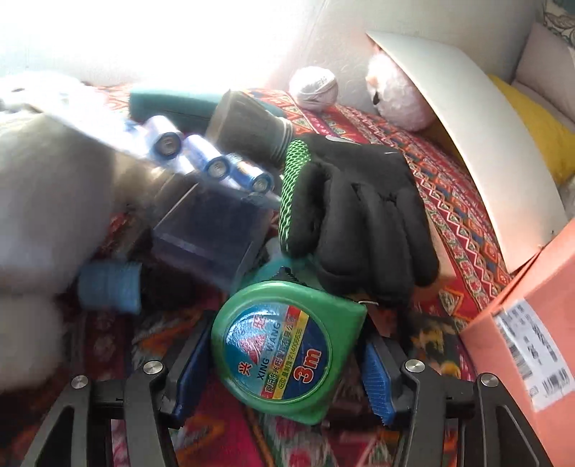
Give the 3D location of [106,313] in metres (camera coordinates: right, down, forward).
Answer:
(-0.098, 0.040, 0.093)

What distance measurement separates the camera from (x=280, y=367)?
7.5 centimetres

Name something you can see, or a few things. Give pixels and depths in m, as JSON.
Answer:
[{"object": "round green plastic tape measure", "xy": [288, 345], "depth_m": 0.077}]

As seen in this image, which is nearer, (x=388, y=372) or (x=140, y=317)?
(x=388, y=372)

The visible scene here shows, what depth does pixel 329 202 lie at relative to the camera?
0.096 meters

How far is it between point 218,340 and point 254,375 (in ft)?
0.064

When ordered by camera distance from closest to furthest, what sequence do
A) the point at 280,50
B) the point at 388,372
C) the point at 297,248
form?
the point at 388,372 → the point at 297,248 → the point at 280,50

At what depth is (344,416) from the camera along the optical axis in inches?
3.65

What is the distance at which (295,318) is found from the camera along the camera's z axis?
7.9 cm

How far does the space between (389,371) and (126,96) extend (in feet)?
1.584

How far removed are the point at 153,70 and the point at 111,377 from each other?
493 millimetres

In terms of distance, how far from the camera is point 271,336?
7.8 centimetres

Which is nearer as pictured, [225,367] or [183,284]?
[225,367]

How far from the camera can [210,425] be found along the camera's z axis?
77 mm

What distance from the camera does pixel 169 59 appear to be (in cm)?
30.3

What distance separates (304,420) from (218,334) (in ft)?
0.164

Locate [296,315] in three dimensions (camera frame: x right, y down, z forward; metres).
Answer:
(0.003, 0.027, 0.079)

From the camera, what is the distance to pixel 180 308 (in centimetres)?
10.9
